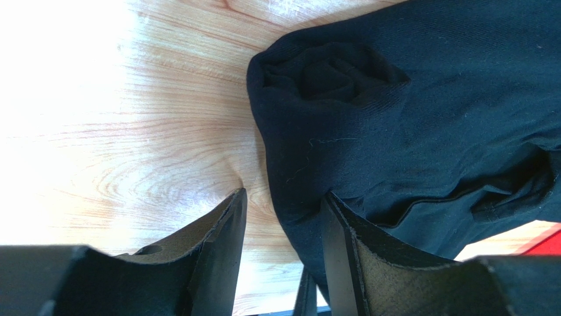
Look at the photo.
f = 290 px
In camera coordinates, pixel (x=273, y=74) has a depth of 4.3 inches.
Comparing pixel (x=375, y=234) and pixel (x=434, y=216), the smaller distance from the camera belongs to pixel (x=375, y=234).
The distance between the lens and pixel (x=467, y=18) is 4.7 inches.
The camera is separated from pixel (x=371, y=274) by 2.5 inches.
Pixel (x=541, y=61) and pixel (x=371, y=274) are 6.3 inches apart.
Looking through the camera, pixel (x=541, y=61) is about 5.7 inches away.
In this image, the depth of pixel (x=340, y=124) is roughly 4.5 inches.
